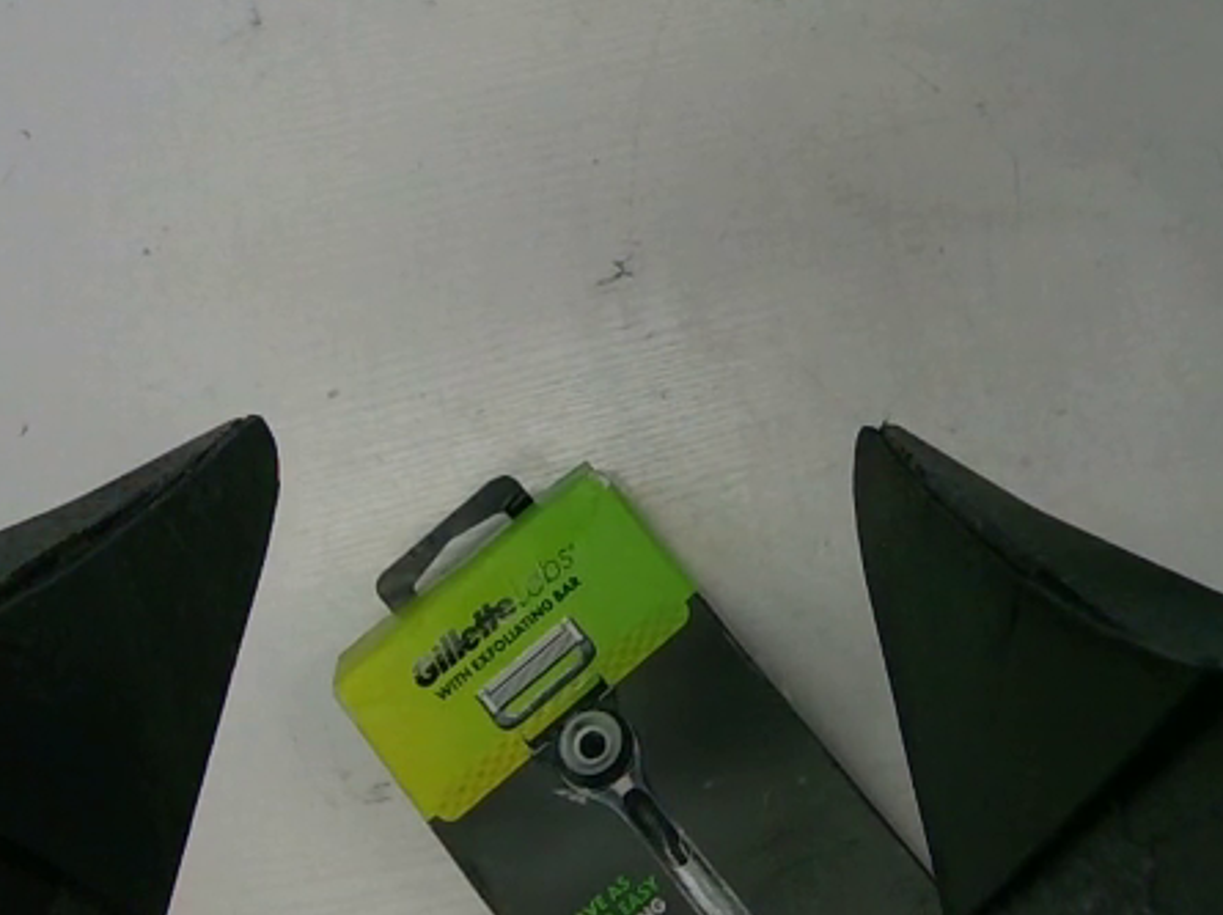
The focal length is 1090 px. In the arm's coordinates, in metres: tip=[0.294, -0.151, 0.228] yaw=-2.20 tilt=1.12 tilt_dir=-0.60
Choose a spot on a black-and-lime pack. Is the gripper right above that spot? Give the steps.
Black-and-lime pack: pixel (606, 765)
Where the gripper would land: (633, 511)
Offset right in the image ≈ -0.007 m
Offset up in the image ≈ -0.068 m
Image right, in the arm's axes = (cos(yaw), sin(yaw)) = (cos(-2.20), sin(-2.20)) = (-0.589, -0.808)
Image up, in the arm's axes = (-sin(yaw), cos(yaw)) = (0.808, -0.589)
Move = offset right · image right + offset up · image up = -0.007 · (-0.589, -0.808) + (-0.068) · (0.808, -0.589) = (-0.051, 0.046) m
Target = tip + move = (0.294, -0.151) + (-0.051, 0.046) = (0.243, -0.105) m
Distance to move = √((-0.051)² + 0.046²) = 0.069 m
Lined up (within 0.02 m)? 0.069 ≥ 0.02, so no
